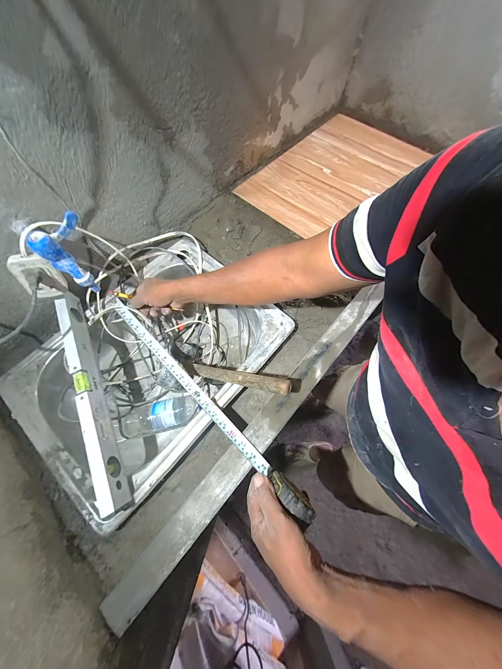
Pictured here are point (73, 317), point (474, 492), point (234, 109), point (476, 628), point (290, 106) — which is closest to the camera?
point (474, 492)

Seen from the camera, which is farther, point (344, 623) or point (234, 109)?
point (234, 109)

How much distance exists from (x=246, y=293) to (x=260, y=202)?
0.42 meters

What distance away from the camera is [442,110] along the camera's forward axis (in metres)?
0.72

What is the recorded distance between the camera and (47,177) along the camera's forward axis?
36.6cm

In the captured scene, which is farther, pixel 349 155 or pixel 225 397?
pixel 349 155

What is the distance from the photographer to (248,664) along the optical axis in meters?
0.76

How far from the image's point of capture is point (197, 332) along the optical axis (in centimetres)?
63.2

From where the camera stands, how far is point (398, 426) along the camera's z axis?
0.29 meters

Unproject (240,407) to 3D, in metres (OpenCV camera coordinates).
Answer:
(-0.024, 0.161, 0.475)

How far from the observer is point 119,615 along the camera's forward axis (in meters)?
0.33

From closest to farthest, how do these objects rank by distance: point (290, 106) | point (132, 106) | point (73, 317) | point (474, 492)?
point (474, 492) → point (132, 106) → point (73, 317) → point (290, 106)

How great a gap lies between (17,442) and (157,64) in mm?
754

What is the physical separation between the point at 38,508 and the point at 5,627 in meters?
0.15

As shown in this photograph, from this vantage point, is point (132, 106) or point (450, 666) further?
point (132, 106)

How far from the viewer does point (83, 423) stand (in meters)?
0.38

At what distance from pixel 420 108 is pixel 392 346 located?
101.1 cm

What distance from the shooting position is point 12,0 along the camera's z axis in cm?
24.8

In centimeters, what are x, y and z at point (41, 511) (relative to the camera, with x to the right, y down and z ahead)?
(-36.5, 30.9, 37.8)

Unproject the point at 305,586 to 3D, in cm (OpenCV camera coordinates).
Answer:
(6.2, 28.7, 24.6)

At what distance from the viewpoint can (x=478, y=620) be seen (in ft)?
0.75

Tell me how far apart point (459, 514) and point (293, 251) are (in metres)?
0.36

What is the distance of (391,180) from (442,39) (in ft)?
1.20
